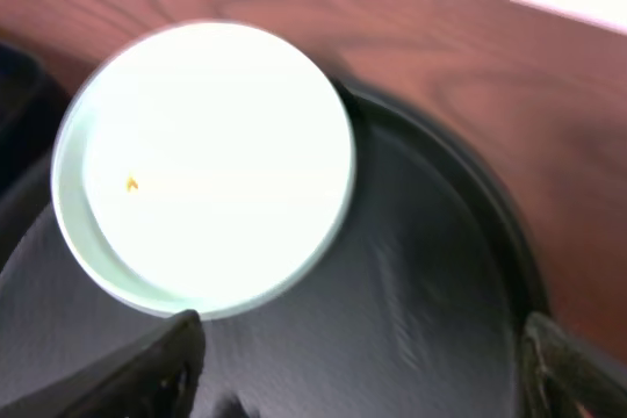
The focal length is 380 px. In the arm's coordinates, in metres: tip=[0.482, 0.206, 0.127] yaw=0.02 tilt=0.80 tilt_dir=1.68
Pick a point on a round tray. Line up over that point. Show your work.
Round tray: at (382, 341)
Where the gripper would land: (378, 350)
Gap right in the picture ≈ 0.003 m
Gap up in the picture ≈ 0.005 m
Picture right, in the arm's axes = (cos(yaw), sin(yaw)) = (cos(0.02), sin(0.02)) = (1.000, 0.020)
Picture up, in the arm's axes = (-sin(yaw), cos(yaw)) = (-0.020, 1.000)
Move = gap right * picture right + gap up * picture up = 0.003 * (1.000, 0.020) + 0.005 * (-0.020, 1.000) = (0.003, 0.005) m
Goal = tip + move = (0.482, 0.206) + (0.003, 0.005) = (0.485, 0.211) m
Distance to move = sqrt(0.003^2 + 0.005^2) = 0.006 m
Lined up already (within 0.02 m)? 0.006 < 0.02, so yes
